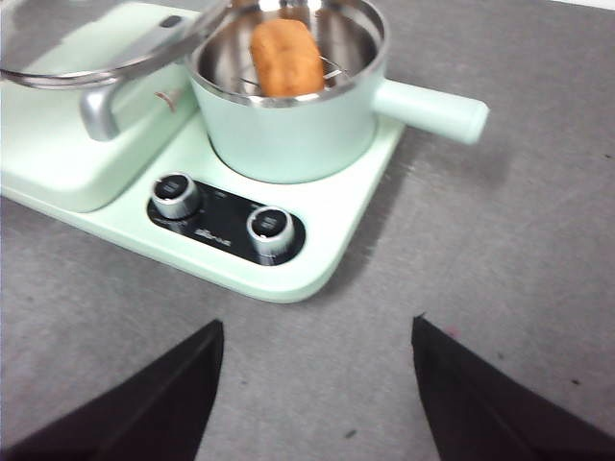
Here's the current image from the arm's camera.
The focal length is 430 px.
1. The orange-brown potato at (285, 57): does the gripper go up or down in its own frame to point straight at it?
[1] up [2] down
[1]
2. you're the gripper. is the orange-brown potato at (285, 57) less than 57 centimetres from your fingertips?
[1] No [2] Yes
[2]
